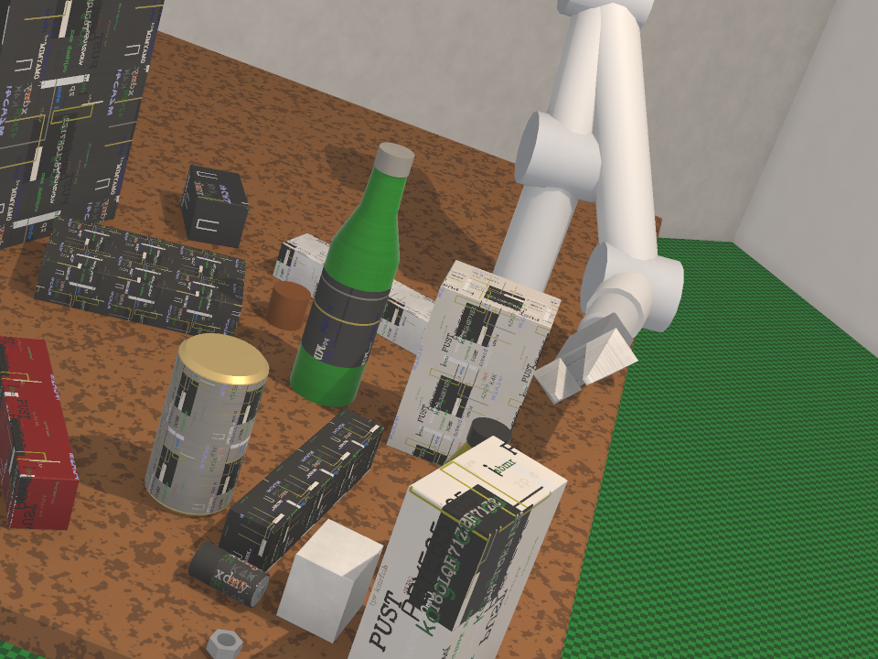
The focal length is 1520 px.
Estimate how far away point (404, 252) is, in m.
1.649
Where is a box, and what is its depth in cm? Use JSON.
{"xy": [141, 278], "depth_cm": 132.4}
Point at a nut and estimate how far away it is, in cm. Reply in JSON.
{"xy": [224, 644], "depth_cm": 99.7}
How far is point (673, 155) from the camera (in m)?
4.601
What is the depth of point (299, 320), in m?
1.411
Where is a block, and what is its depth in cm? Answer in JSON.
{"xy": [329, 580], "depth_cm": 101.6}
